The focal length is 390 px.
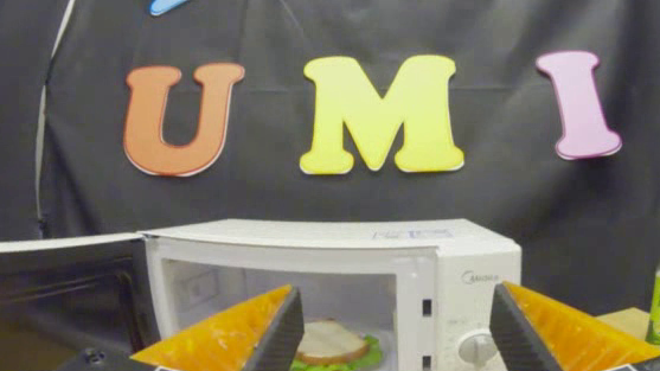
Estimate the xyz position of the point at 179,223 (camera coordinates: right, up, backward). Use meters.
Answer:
(-0.337, -0.103, -0.797)

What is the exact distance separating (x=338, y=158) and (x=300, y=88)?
201mm

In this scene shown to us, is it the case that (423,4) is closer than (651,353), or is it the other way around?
(651,353)

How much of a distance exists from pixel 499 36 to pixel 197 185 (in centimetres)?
80.1

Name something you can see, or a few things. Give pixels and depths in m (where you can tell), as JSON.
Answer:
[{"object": "microwave door", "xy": [12, 305]}, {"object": "white microwave oven", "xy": [450, 275], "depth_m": 0.339}, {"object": "sandwich", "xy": [332, 347], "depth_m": 0.451}]

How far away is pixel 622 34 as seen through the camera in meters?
0.68

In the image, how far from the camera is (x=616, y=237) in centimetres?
68.3

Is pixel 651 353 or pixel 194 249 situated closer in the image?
pixel 651 353

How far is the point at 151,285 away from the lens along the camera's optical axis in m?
0.42

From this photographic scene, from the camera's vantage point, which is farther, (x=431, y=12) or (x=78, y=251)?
(x=431, y=12)

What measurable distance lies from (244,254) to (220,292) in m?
0.27

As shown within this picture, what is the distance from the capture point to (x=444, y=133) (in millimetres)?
778

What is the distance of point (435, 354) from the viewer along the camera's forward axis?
0.36 meters

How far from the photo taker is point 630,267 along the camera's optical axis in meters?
0.67

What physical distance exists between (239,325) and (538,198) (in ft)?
2.52

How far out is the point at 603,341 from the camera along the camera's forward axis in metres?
0.09

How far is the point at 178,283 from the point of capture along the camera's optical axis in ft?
1.55

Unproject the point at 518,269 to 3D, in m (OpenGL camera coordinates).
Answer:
(0.180, -0.099, -0.330)
